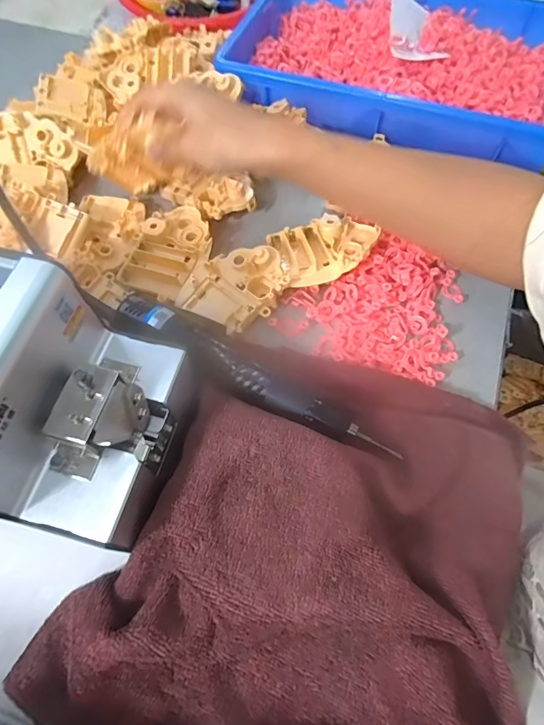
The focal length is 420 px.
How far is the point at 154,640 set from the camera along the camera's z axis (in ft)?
0.725

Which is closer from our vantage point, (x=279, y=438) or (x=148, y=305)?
(x=279, y=438)

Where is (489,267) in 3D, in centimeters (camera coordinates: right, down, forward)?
(16.6, -7.2, 32.2)

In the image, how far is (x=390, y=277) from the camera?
376 mm

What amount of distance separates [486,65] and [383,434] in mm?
430

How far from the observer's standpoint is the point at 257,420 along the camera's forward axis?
0.279 m

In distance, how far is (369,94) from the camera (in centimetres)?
42.0

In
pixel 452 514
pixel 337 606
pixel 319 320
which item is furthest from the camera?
pixel 319 320

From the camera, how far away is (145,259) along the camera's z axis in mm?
383

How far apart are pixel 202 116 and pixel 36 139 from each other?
0.727 ft

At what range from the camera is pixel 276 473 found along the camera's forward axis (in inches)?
10.26

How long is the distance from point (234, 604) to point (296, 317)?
0.748ft

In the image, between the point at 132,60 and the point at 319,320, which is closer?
the point at 319,320

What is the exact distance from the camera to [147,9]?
1.920 feet

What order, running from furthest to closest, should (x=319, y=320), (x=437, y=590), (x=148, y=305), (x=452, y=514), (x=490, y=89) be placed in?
(x=490, y=89), (x=319, y=320), (x=148, y=305), (x=452, y=514), (x=437, y=590)

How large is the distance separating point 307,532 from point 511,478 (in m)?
0.158

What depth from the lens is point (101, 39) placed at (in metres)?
0.471

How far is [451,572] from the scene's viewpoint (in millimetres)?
251

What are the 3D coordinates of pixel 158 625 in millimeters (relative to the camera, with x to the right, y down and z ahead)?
(-64, 147, 226)

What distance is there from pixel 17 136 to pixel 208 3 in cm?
36.1

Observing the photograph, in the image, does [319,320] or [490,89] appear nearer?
[319,320]

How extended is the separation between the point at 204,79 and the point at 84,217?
199 millimetres

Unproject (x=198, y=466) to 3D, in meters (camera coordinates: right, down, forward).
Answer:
(-0.047, 0.067, 0.262)
